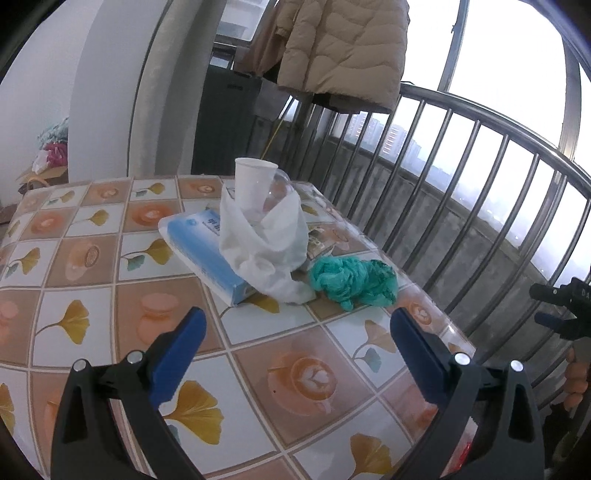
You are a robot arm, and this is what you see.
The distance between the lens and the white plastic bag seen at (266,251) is 214 millimeters.
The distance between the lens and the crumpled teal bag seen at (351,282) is 252 millimeters.
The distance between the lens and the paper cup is 364 millimeters.
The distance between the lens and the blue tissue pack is 239 millimeters.
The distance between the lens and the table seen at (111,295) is 183 millimeters.
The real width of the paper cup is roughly 62 millimeters.
